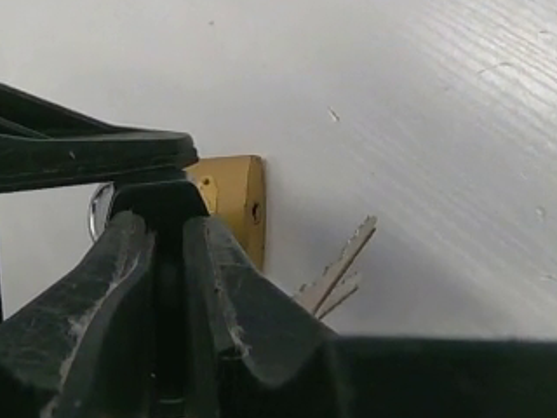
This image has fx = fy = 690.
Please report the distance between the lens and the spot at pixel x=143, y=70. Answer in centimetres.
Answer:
Roughly 37.4 cm
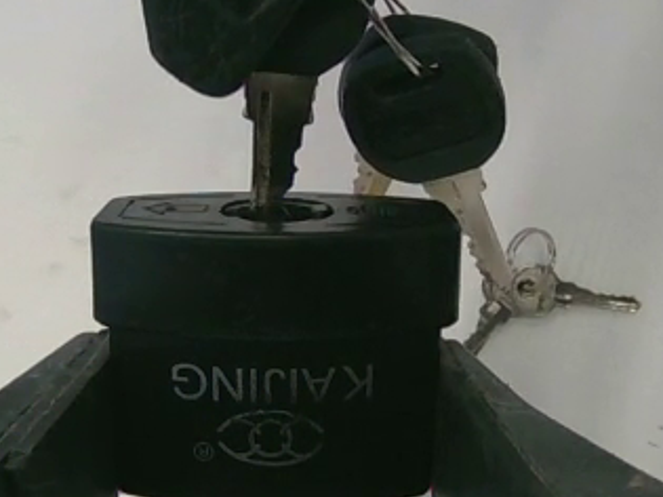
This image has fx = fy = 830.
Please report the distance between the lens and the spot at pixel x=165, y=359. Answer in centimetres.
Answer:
Roughly 12.5 cm
